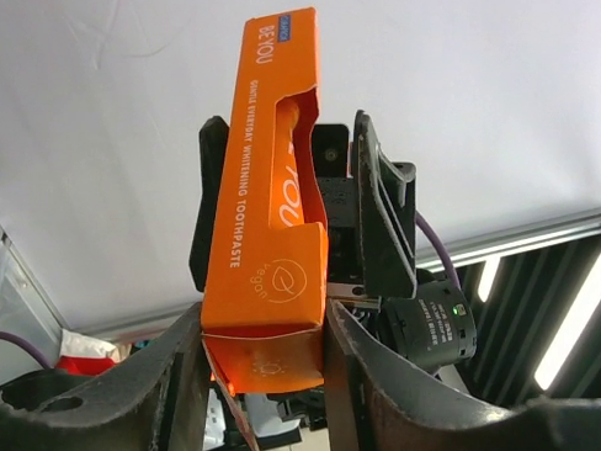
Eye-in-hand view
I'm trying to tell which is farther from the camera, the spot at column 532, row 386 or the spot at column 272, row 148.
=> That's the spot at column 532, row 386.
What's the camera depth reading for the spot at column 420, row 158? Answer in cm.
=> 68.4cm from the camera.
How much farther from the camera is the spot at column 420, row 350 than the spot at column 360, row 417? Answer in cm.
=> The spot at column 420, row 350 is 21.5cm farther back.
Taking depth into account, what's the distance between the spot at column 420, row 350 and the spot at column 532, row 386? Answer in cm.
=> ~346.4cm
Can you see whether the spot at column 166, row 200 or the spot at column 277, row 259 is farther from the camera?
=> Looks like the spot at column 166, row 200.
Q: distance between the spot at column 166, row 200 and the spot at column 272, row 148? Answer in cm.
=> Around 48.7cm, point to point.
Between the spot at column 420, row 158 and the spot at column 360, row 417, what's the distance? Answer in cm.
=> I'd say 63.6cm.
